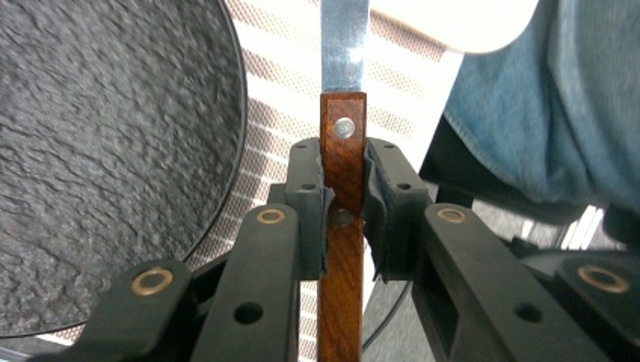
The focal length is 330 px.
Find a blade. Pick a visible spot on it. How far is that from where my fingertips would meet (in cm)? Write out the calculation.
Where the fingertips would meet: at (349, 187), depth ≈ 11.2 cm
Blade: at (340, 59), depth ≈ 9.7 cm
Ahead = object depth − fingertip depth = 9.7 − 11.2 = -1.5 cm
Right of the fingertips ≈ -0.4 cm
Down from the fingertips ≈ -3.8 cm
Straight-line distance = √(ahead² + right² + down²) = √((-1.5)² + (-0.4)² + (-3.8)²) = 4.1 cm
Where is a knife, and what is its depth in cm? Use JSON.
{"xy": [344, 319], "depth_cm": 10.9}
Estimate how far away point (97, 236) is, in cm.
15.4
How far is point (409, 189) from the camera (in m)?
0.085
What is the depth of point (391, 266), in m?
0.083
